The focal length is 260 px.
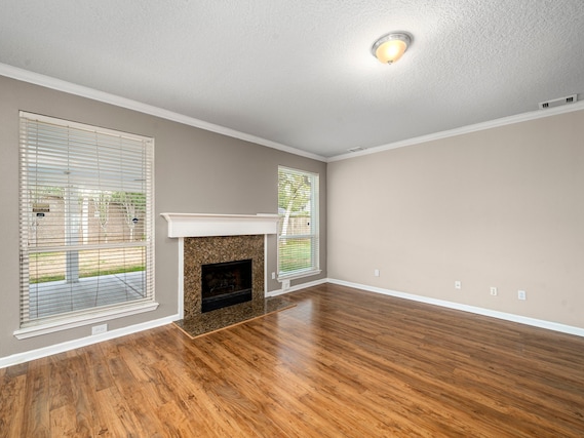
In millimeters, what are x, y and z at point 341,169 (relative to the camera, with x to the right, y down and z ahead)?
(1044, -1054, 5477)

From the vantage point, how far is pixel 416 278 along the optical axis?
14.5 feet

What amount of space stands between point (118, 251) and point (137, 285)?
1.58 ft

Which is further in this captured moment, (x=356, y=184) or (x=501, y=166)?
(x=356, y=184)

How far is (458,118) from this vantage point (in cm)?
353

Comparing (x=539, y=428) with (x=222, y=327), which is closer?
(x=539, y=428)

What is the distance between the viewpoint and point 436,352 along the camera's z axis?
105 inches

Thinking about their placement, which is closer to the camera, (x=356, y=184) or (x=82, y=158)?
(x=82, y=158)

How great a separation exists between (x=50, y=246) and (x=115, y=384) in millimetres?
1547

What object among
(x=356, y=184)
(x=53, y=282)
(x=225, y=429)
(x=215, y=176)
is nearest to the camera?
(x=225, y=429)

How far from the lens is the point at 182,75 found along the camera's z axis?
2501 mm

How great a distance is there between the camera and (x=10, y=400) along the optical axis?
6.24 feet

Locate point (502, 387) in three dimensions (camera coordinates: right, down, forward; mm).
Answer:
(1718, 1376, 2114)

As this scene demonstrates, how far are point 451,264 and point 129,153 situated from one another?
4.82 metres

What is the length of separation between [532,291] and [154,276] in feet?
16.0

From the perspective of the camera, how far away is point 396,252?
4.64 metres

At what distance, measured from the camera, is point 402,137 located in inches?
171

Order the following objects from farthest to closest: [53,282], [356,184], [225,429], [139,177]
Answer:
1. [356,184]
2. [139,177]
3. [53,282]
4. [225,429]

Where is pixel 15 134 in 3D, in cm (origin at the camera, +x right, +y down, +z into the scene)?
(-261, -80, 239)

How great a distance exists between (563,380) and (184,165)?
14.9 feet

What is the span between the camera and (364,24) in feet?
6.00

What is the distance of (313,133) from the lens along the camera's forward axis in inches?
163

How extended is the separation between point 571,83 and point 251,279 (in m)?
4.53
